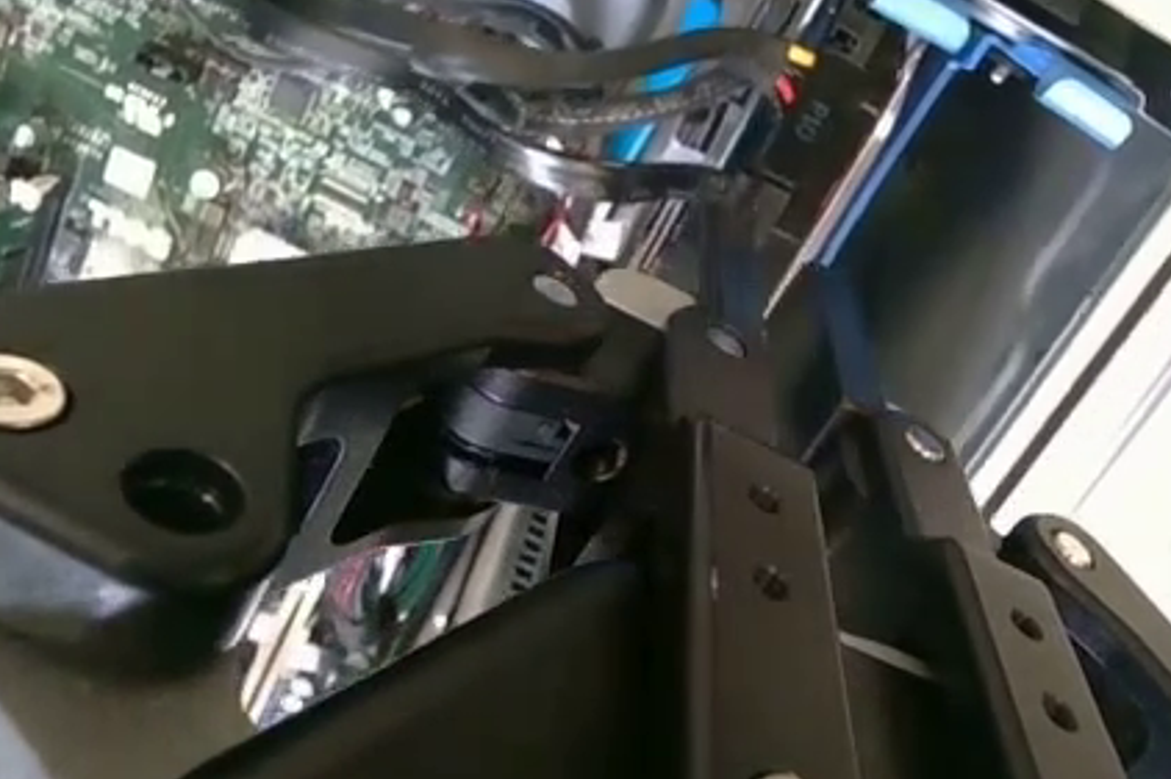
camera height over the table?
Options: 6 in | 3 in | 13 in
13 in
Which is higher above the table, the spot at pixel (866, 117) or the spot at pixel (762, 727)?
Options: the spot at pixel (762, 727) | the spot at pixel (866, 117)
the spot at pixel (762, 727)
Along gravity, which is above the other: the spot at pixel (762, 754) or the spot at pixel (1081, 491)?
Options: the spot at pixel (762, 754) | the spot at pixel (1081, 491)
the spot at pixel (762, 754)
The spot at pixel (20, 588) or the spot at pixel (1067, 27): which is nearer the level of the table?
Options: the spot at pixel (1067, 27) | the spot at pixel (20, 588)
the spot at pixel (1067, 27)
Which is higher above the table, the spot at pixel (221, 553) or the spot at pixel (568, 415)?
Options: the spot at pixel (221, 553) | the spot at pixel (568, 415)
the spot at pixel (221, 553)
